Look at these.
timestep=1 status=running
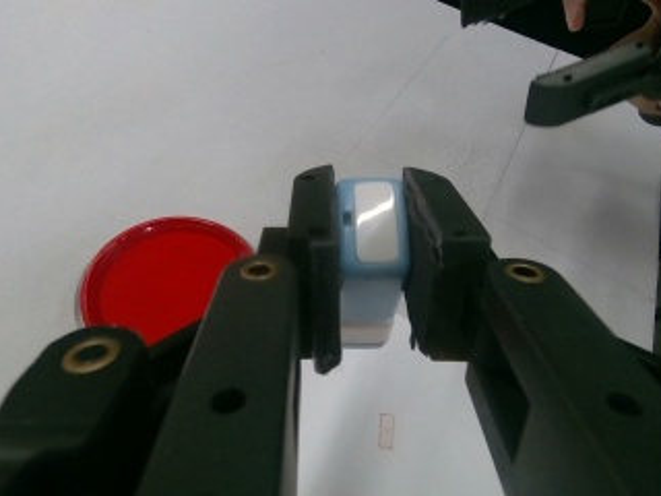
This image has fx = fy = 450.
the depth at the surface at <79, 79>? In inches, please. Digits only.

11.4

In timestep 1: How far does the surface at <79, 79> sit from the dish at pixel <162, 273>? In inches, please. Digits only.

6.9

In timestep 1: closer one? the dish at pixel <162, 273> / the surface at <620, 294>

dish at pixel <162, 273>

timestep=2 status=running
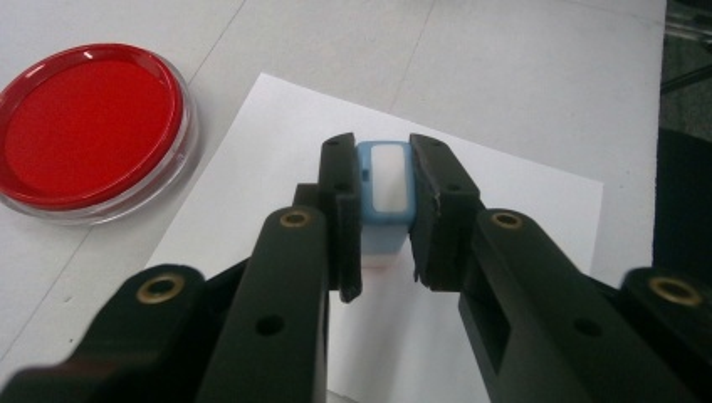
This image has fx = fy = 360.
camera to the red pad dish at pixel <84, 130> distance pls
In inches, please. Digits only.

5.6

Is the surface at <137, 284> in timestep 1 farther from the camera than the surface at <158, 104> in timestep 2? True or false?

true

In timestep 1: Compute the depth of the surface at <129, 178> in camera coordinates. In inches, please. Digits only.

9.6

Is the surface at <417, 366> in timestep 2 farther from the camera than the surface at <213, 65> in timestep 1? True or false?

false

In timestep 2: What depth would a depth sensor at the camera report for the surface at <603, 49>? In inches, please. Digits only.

6.7

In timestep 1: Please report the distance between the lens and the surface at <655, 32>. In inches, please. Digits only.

8.6

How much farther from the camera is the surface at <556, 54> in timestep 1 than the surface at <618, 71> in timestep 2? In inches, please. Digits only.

9.7

